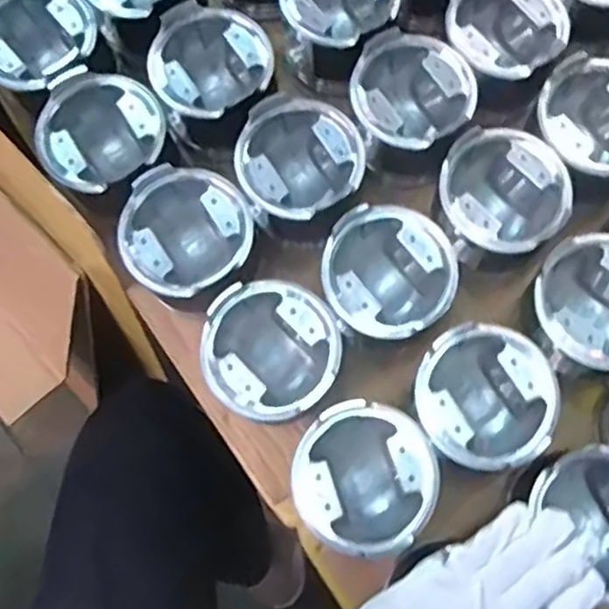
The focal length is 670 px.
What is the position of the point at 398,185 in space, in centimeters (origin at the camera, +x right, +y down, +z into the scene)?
(8.5, -10.7, 60.1)

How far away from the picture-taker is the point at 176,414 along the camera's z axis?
25.93 inches

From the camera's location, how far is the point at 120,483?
2.126 ft

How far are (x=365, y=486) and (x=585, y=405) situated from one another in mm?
207

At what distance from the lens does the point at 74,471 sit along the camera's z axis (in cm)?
64.8

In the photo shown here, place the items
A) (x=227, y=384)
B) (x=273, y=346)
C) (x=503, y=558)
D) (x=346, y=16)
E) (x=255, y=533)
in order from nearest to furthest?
1. (x=503, y=558)
2. (x=227, y=384)
3. (x=273, y=346)
4. (x=346, y=16)
5. (x=255, y=533)

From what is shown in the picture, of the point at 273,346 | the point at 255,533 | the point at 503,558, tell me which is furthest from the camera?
the point at 255,533

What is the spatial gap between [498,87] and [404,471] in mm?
344

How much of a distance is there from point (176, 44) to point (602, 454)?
0.458 m

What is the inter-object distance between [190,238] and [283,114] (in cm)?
12.8

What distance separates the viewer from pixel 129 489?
64.9cm

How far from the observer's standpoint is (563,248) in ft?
1.636

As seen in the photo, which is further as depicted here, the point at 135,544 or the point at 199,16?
the point at 135,544

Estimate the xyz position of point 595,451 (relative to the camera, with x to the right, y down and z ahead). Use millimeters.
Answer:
(196, 99, 446)

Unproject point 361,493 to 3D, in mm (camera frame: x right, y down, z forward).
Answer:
(44, 142, 509)

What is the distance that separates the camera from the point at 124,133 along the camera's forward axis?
578mm

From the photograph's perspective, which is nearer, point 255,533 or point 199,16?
point 199,16

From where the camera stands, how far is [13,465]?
1103mm

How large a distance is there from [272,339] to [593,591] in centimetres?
28.1

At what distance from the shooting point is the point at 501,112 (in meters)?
0.599

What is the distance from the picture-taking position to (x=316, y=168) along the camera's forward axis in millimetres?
571

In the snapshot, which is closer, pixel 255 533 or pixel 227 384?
pixel 227 384

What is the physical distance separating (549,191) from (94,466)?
1.558 feet
